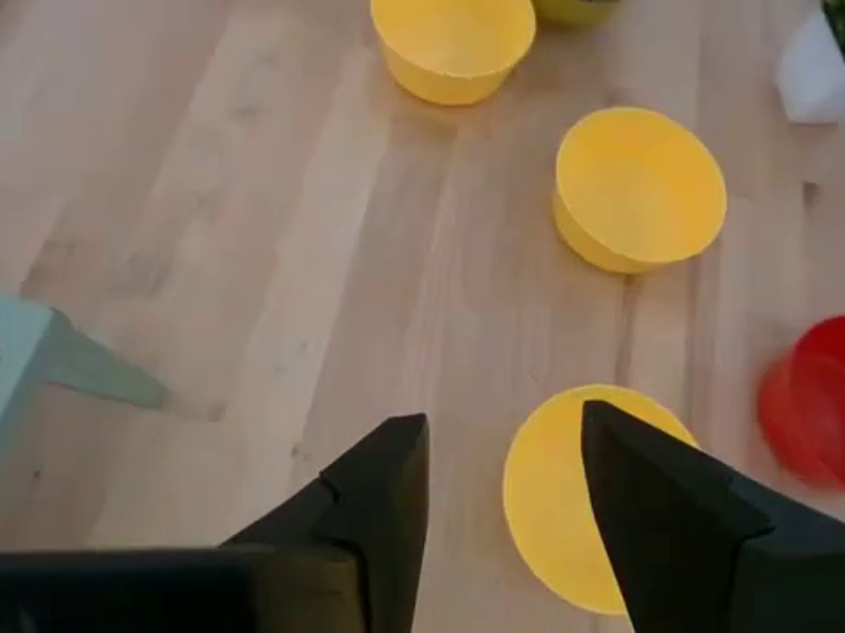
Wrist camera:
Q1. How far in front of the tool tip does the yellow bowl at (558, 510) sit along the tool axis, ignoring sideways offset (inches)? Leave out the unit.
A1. 7.3

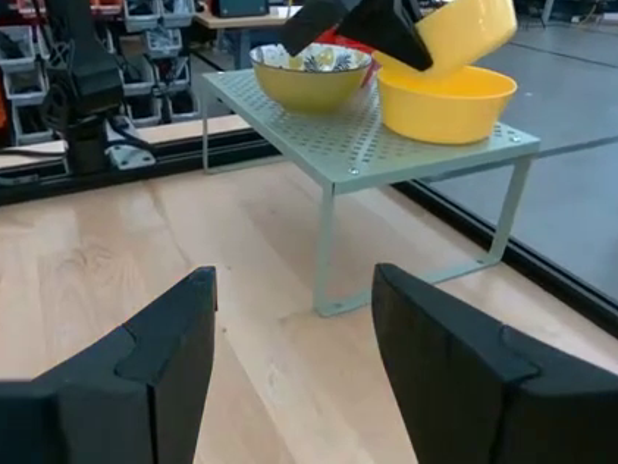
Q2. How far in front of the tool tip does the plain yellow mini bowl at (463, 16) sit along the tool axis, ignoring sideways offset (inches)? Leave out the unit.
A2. 11.0

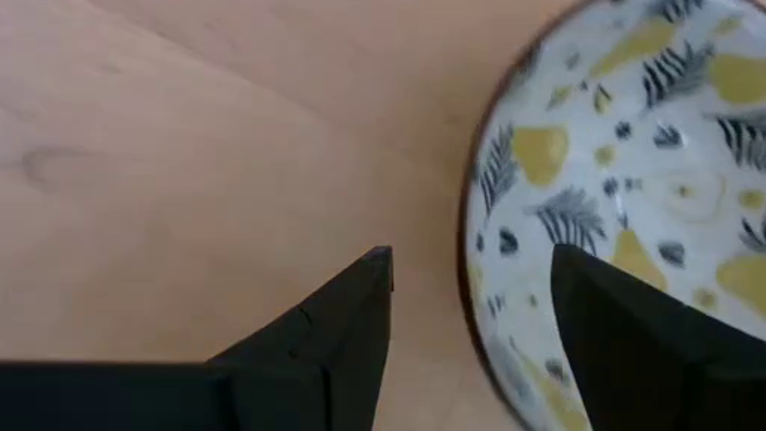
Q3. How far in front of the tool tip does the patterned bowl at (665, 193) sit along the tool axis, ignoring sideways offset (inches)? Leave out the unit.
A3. 2.9

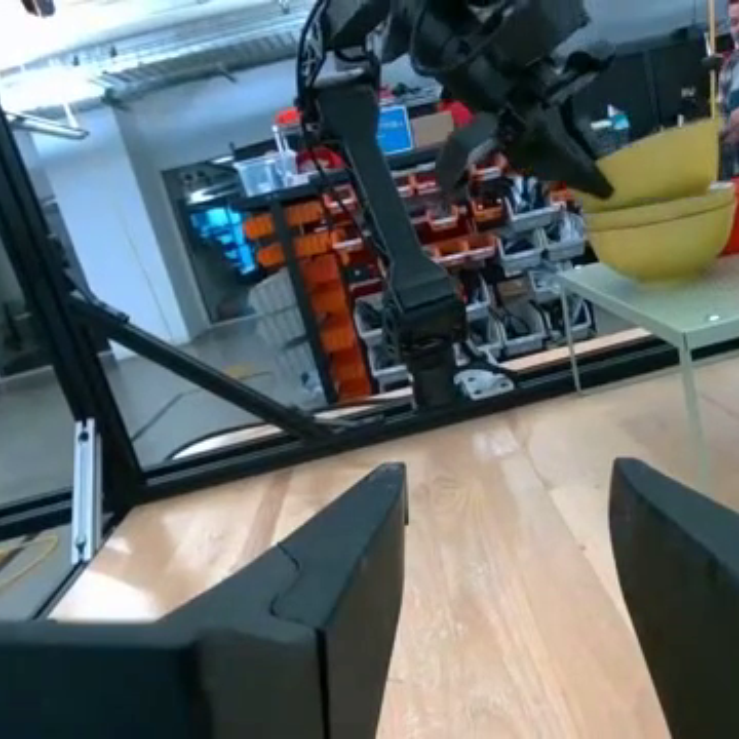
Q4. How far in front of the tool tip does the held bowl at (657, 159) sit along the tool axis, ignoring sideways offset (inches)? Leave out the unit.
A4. 15.4

